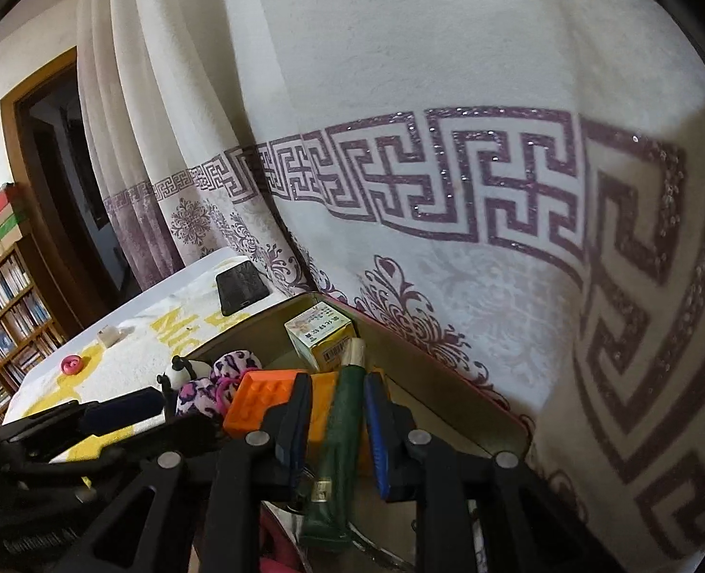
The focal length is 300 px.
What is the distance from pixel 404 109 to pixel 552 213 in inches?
2.31

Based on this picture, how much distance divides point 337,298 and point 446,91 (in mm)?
209

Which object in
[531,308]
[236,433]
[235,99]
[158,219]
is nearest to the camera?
[531,308]

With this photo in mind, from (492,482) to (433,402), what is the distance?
0.481 feet

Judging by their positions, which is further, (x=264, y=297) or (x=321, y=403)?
(x=264, y=297)

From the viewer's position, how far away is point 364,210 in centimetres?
13.7

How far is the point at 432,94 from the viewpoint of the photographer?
0.252 feet

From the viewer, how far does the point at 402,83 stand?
0.264 feet

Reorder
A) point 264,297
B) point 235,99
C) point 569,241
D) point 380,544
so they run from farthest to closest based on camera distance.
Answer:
point 264,297, point 235,99, point 380,544, point 569,241

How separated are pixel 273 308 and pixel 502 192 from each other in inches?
9.53

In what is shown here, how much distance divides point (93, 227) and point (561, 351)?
12.008ft

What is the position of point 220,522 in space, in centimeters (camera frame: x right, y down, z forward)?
(-2.8, 5.0, 4.3)

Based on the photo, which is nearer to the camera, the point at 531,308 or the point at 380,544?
the point at 531,308

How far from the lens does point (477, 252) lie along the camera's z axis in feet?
0.33

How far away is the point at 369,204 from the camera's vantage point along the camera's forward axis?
0.430 ft

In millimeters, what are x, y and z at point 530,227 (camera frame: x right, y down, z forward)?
(57, -20, 81)

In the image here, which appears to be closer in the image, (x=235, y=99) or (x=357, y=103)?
(x=357, y=103)

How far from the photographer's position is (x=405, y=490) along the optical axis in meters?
0.06

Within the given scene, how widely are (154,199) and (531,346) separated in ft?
2.94

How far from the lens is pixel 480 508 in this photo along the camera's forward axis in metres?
0.06

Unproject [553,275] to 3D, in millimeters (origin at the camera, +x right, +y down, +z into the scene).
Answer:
(66, -5, 81)

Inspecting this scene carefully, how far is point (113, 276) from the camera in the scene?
96.00 inches

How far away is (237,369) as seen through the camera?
0.696 feet
